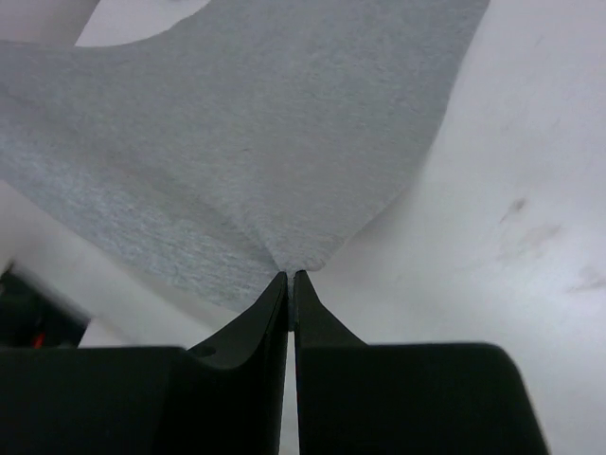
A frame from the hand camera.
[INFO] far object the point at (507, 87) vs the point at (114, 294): The point at (114, 294)
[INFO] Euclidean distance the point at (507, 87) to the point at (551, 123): 5.3 centimetres
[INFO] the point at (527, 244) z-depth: 29.9 centimetres
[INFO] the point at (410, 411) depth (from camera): 3.0 centimetres
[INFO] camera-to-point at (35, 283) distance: 49.9 centimetres
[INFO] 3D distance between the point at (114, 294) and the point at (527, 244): 43.8 centimetres
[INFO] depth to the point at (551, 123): 31.8 centimetres
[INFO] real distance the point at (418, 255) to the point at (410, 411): 31.2 centimetres
